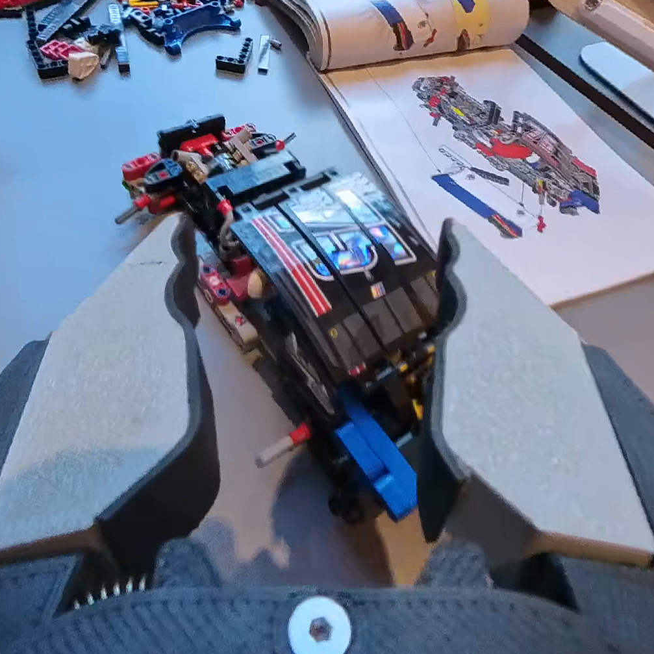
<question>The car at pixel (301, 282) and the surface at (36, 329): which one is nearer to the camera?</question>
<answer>The car at pixel (301, 282).</answer>
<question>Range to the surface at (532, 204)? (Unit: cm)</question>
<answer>35.4 centimeters.</answer>
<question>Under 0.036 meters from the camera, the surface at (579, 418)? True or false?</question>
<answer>False.</answer>
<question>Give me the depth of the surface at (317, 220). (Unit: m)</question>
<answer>0.229 meters.</answer>
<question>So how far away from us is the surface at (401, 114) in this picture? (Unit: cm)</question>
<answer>37.8 centimeters.</answer>
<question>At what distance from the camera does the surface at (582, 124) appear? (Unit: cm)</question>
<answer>40.7 centimeters.</answer>
